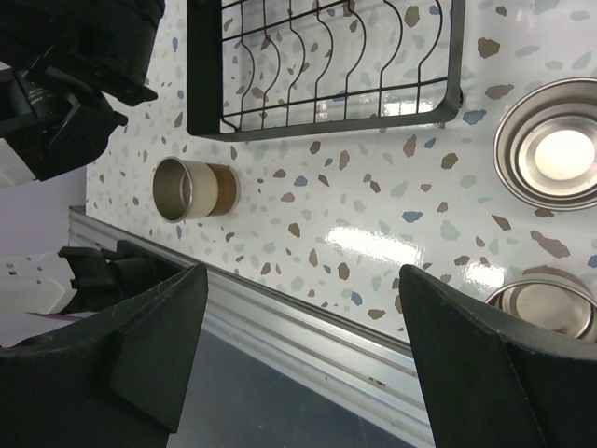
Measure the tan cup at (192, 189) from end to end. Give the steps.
True size ≈ 10.4 cm
Endpoints: (153, 189), (239, 189)
Apparent size = 239 − 153 = 86 px
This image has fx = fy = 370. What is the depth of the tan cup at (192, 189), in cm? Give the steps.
Depth = focal length × true size / apparent size = 370 × 10.4 / 86 = 44.7 cm
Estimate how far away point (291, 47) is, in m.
0.416
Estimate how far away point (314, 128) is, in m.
0.349
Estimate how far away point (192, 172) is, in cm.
41.7
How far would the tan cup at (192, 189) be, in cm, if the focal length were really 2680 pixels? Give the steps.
Depth = focal length × true size / apparent size = 2680 × 10.4 / 86 = 324.1 cm
